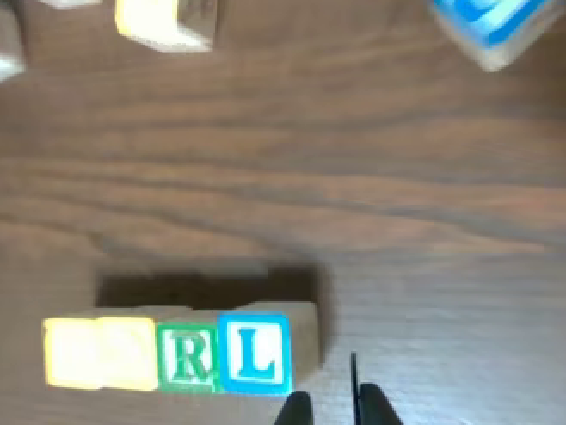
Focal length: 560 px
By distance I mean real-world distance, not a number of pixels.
Q: how far apart pixel column 510, row 401 and pixel column 319, row 413
Round it.
A: About 8 cm.
Q: Work out how far pixel column 319, row 413 is from the camera's viewpoint. Round it.
A: About 23 cm.
Q: What's the distance from my viewpoint to pixel column 363, row 107? Round it.
A: About 23 cm.
